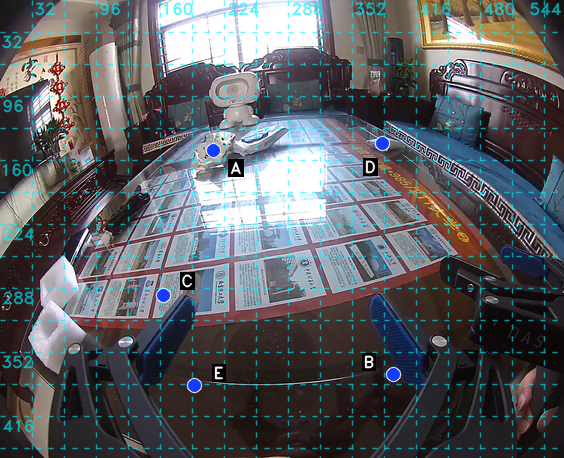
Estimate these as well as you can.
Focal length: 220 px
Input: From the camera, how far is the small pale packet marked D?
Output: 54.9 cm
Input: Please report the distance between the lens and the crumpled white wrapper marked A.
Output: 51.9 cm
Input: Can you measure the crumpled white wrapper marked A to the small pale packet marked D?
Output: 47.9 cm
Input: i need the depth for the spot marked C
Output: 22.7 cm
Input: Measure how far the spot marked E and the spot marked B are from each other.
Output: 17.6 cm
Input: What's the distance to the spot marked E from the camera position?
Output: 14.6 cm
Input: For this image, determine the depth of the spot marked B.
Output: 14.1 cm
